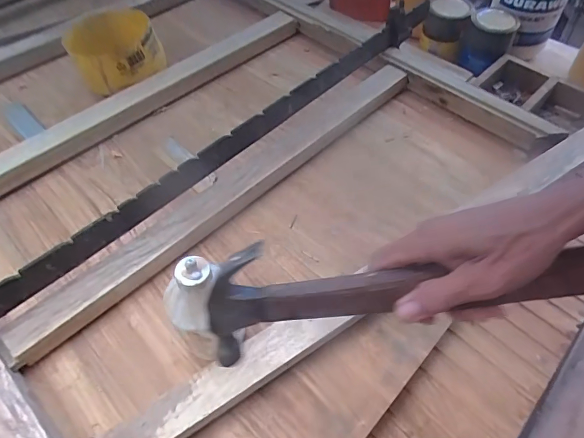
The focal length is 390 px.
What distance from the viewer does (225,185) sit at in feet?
1.96

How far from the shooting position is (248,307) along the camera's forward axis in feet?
0.97

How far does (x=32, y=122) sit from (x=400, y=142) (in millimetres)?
677

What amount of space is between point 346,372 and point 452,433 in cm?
14.7

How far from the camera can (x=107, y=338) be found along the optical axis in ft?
1.67

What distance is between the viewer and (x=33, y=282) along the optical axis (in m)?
0.49

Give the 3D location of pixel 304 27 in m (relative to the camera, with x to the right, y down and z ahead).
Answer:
(0.031, -0.430, 0.879)

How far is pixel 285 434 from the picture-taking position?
423 mm

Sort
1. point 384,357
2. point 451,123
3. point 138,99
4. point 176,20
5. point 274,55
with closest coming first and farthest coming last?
point 384,357
point 451,123
point 138,99
point 274,55
point 176,20

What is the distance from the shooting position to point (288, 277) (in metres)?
0.54

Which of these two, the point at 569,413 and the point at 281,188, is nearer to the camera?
the point at 281,188

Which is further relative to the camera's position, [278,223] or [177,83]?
[177,83]

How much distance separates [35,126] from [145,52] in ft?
0.79

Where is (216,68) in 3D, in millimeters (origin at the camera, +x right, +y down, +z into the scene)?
(-148, -299, 798)

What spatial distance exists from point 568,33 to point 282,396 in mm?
1989

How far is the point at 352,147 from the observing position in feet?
2.13

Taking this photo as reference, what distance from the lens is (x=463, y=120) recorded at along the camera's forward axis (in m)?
0.67

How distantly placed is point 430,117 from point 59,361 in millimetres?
667

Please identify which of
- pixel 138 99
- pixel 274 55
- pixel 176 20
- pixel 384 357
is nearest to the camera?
pixel 384 357

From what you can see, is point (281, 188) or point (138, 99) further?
point (138, 99)

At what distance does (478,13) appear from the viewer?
863mm

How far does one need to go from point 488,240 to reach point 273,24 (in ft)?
2.55

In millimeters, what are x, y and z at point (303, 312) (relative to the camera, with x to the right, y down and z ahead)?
(9, 70, 295)
